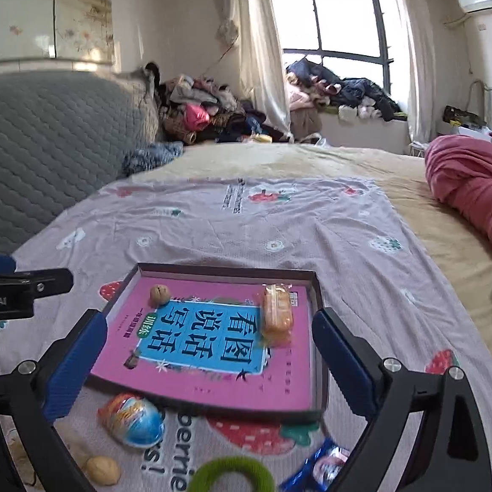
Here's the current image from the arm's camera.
Measured across, the wrapped cake comes to 42 mm.
From the look of it, the pink book is 274 mm from the camera.
The Euclidean distance from the foil egg @ (133, 420) to the walnut @ (159, 295) measures 205 mm.
